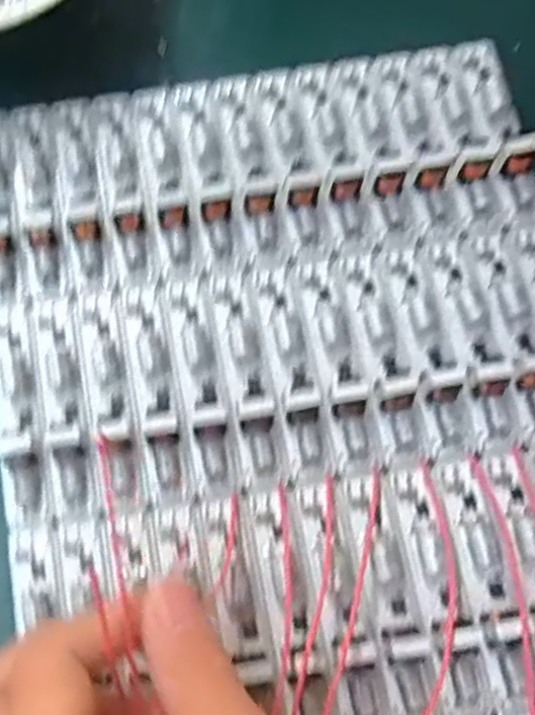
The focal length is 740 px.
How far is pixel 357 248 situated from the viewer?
26.6cm

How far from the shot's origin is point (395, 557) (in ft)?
0.730

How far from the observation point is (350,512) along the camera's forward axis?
23.2 cm

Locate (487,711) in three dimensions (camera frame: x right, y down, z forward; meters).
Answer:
(0.064, 0.104, 0.217)

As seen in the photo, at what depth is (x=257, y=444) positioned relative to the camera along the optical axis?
233 millimetres

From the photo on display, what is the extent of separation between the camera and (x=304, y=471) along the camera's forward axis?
9.26 inches

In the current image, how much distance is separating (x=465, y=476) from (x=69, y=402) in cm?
12.9

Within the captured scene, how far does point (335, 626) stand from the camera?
218 millimetres

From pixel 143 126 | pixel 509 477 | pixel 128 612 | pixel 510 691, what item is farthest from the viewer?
pixel 143 126

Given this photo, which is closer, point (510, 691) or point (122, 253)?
point (510, 691)

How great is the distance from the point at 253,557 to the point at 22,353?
0.100 meters

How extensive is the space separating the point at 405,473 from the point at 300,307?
0.213 ft

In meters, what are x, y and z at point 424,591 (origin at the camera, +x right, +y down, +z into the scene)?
(0.047, 0.071, 0.225)

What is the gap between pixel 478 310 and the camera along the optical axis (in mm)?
252

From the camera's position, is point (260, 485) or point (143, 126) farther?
point (143, 126)

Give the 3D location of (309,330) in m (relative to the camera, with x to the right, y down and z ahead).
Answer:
(0.013, -0.008, 0.253)

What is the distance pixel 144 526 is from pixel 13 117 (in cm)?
15.7

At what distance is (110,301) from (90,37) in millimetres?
114

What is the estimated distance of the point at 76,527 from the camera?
0.224 meters

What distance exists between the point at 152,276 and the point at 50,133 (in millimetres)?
67

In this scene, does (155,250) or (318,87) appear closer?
(155,250)

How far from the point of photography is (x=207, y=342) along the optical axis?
246 mm

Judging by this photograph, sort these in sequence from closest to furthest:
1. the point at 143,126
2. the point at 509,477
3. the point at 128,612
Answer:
the point at 128,612 → the point at 509,477 → the point at 143,126
